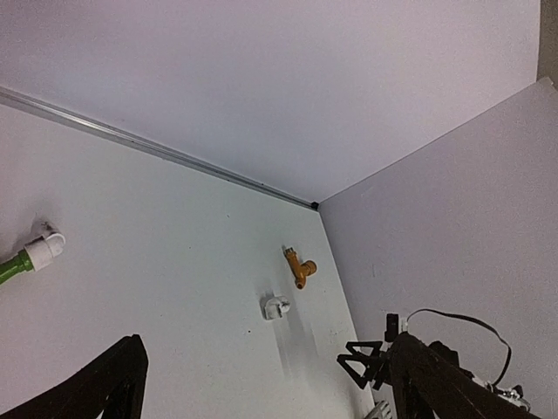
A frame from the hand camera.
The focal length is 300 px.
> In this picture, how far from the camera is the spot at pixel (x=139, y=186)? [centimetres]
49.8 cm
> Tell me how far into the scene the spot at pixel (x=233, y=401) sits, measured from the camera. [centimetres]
43.0 cm
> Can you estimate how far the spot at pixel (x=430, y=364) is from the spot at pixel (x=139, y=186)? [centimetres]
51.9 cm
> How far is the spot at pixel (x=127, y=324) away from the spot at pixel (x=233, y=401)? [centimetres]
22.5 cm
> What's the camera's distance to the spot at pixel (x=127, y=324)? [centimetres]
36.6 cm
